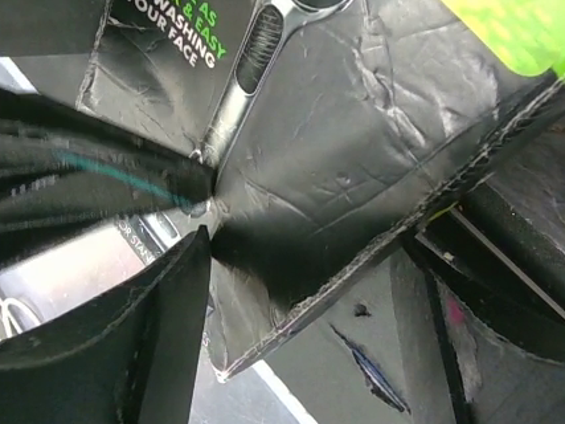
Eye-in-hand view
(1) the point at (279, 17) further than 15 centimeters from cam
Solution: No
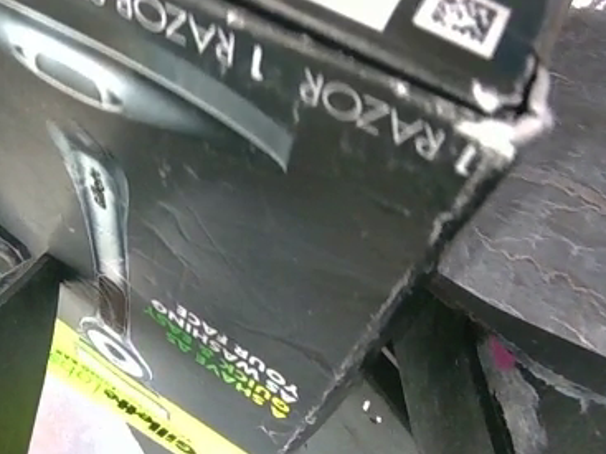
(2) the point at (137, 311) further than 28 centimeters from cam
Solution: No
